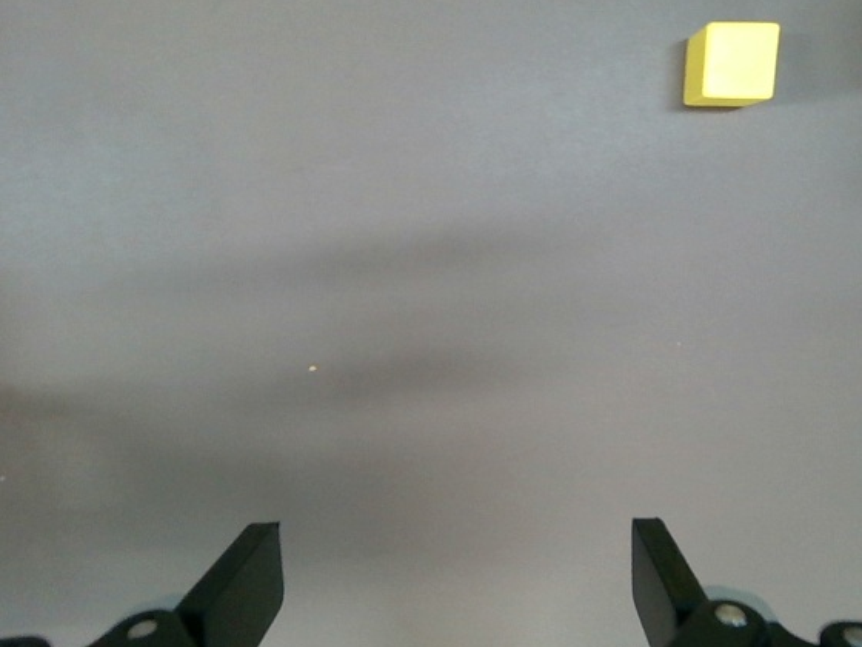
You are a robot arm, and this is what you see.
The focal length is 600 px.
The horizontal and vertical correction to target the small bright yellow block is 176 mm to the right and 198 mm up.
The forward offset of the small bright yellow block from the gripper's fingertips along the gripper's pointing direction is 271 mm.
